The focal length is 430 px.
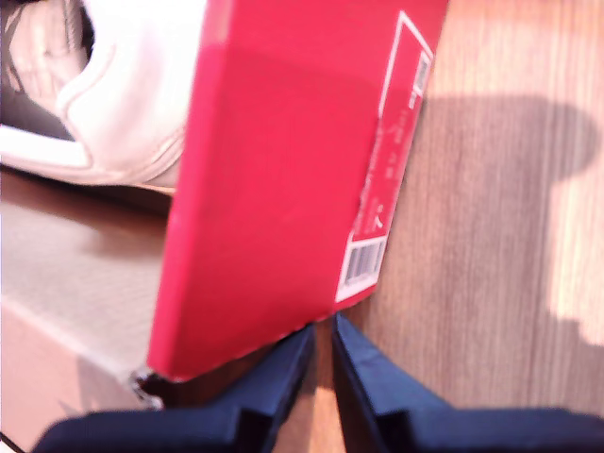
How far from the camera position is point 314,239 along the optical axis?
0.338 ft

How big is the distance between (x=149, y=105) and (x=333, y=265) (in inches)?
2.71

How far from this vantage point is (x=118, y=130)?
0.399 ft

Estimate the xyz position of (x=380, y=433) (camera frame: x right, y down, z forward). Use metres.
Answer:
(0.011, 0.033, 0.072)

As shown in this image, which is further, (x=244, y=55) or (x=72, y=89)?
(x=72, y=89)

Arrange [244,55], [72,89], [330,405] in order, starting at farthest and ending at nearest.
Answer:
[330,405]
[72,89]
[244,55]

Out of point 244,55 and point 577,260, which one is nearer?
point 244,55

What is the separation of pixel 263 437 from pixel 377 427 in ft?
0.065

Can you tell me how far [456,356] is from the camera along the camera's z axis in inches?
5.74

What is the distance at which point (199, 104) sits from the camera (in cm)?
6.7

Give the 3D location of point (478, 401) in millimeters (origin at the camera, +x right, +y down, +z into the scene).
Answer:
(55, 56, 143)

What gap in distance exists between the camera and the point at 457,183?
142 mm

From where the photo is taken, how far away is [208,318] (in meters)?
0.080

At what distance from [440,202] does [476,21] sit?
5.8 centimetres

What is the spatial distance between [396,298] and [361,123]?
74mm

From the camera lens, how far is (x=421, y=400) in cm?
8.1

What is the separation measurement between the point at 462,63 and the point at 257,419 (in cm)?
12.4

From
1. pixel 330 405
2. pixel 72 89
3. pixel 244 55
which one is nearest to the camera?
pixel 244 55

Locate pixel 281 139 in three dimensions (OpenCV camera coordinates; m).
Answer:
(-0.006, -0.018, 0.082)

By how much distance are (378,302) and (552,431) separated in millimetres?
105

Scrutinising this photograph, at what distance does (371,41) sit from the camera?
97 mm

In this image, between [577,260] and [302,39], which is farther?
[577,260]

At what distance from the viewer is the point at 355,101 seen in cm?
9.9
